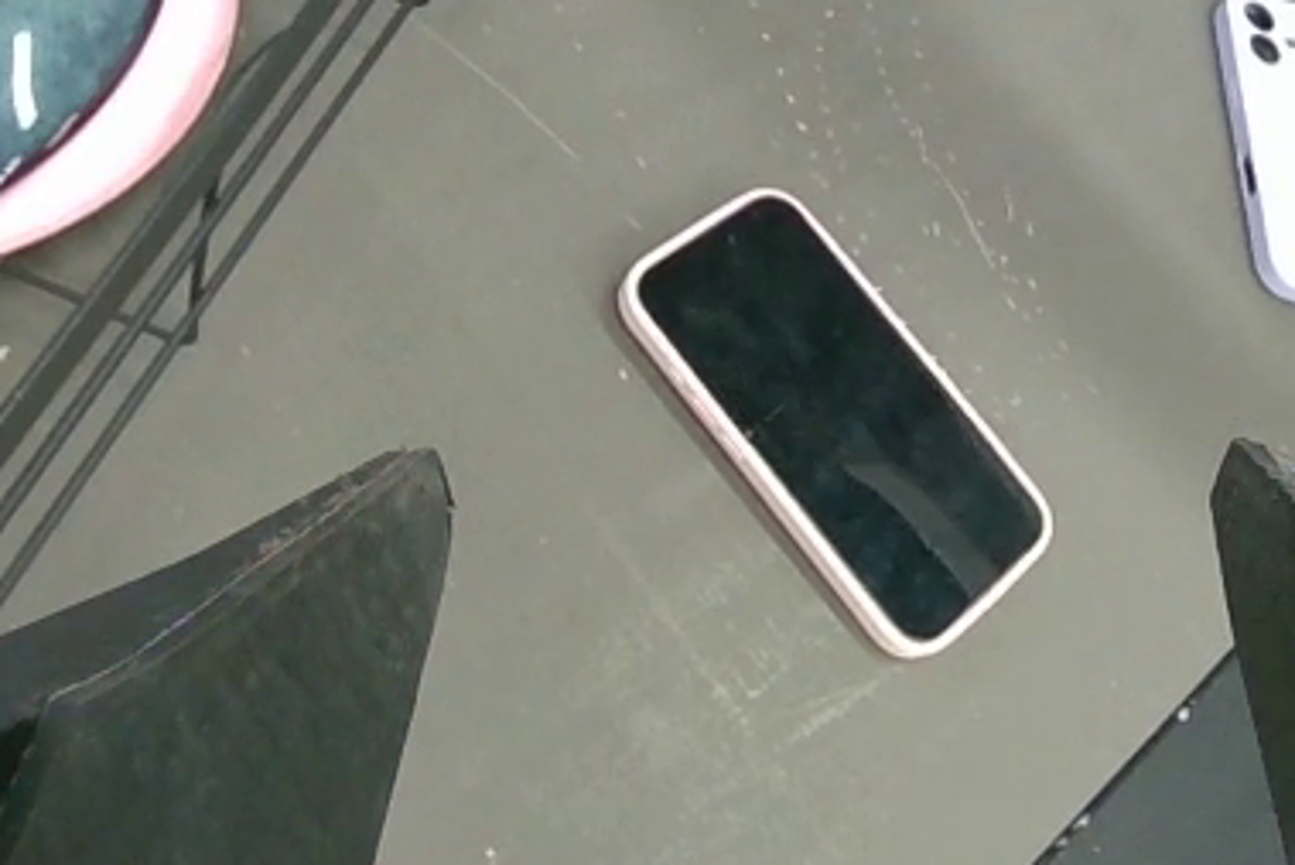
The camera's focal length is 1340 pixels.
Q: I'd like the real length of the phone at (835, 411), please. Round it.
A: roughly 0.15 m
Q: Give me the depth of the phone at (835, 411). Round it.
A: roughly 0.42 m
